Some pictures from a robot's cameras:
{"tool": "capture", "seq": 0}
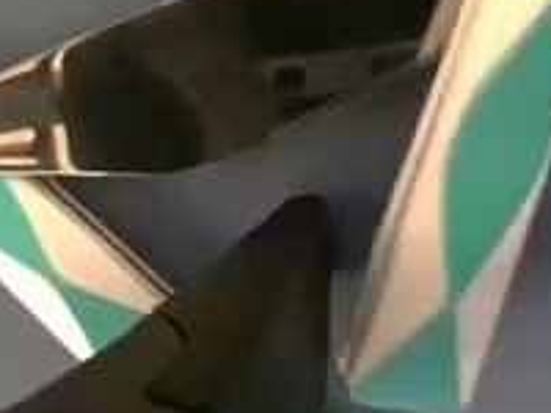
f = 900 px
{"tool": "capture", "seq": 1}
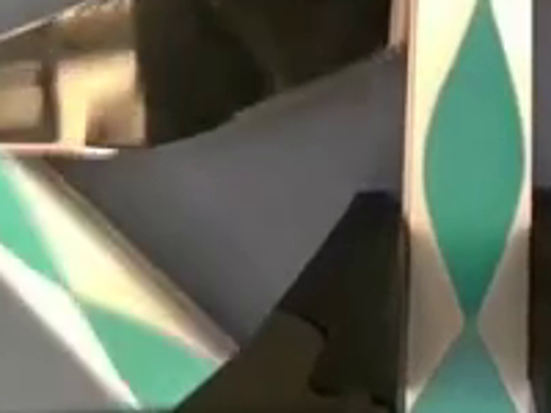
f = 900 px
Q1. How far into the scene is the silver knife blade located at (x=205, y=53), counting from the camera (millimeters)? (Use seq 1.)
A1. 101

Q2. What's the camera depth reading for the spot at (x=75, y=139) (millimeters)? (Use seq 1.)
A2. 105

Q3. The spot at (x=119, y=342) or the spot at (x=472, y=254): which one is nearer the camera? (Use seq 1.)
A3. spot at (x=472, y=254)

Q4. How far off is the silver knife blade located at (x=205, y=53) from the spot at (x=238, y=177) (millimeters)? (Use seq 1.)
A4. 19

